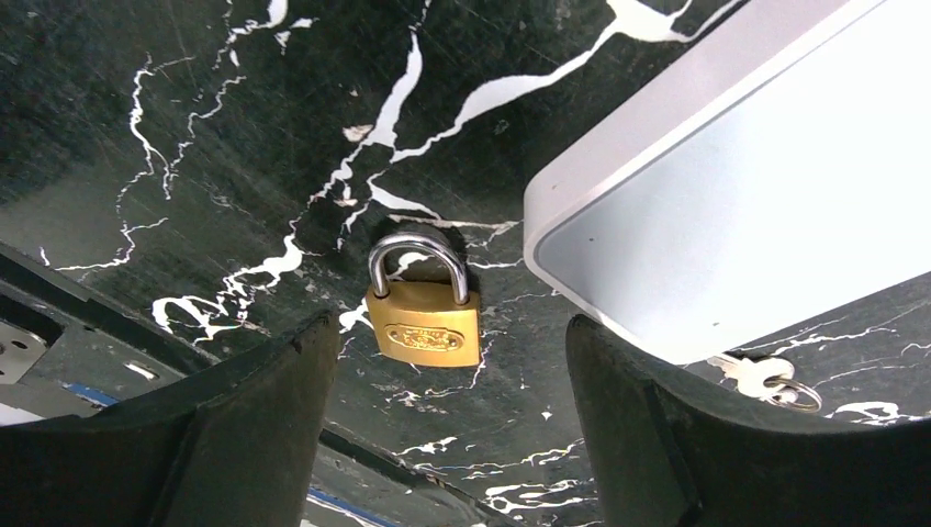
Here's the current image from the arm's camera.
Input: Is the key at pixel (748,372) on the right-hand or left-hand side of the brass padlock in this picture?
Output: right
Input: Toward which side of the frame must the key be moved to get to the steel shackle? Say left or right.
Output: left
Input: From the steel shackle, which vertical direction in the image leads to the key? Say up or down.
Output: down
